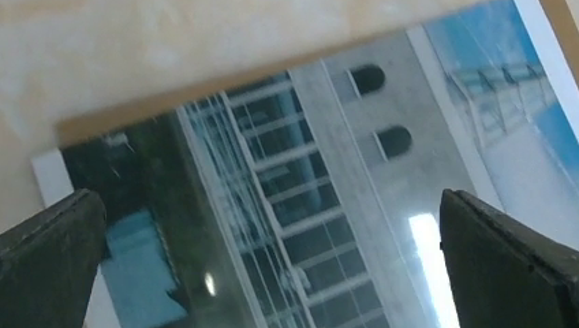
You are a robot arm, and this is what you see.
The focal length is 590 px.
From the look of it, point (279, 74) is 31.5 cm from the camera.
From the look of it, point (286, 271) is 30.1 cm from the camera.
From the look of it, point (220, 11) is 31.7 cm from the camera.
From the look of it, point (545, 119) is 34.3 cm from the camera.
From the look of it, point (70, 62) is 29.7 cm from the camera.
From the look of it, point (176, 105) is 30.4 cm from the camera.
Point (235, 202) has a depth from the camera of 30.1 cm.
